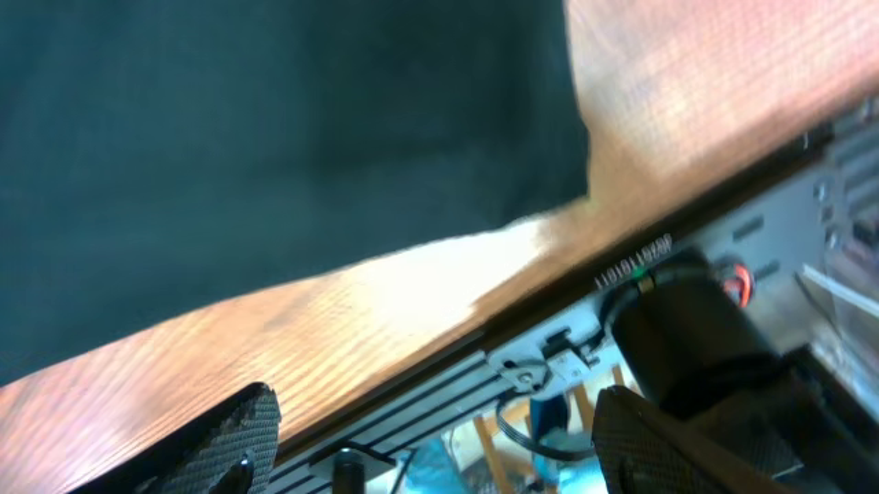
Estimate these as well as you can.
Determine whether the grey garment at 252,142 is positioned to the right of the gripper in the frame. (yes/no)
No

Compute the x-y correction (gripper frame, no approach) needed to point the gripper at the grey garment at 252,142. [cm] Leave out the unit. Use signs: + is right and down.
(-8.2, -3.1)

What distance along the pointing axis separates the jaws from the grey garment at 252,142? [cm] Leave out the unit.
12.6

